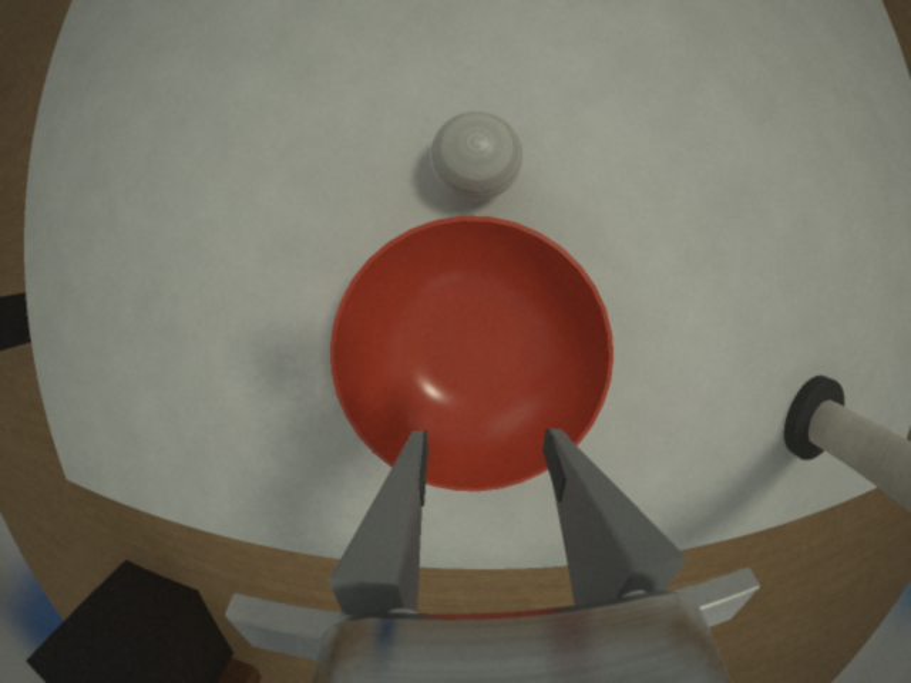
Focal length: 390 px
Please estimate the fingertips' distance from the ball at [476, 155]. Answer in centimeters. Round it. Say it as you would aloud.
sixteen centimetres
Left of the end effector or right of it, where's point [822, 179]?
right
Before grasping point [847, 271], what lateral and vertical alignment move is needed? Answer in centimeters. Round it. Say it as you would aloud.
forty centimetres to the right, then four centimetres up
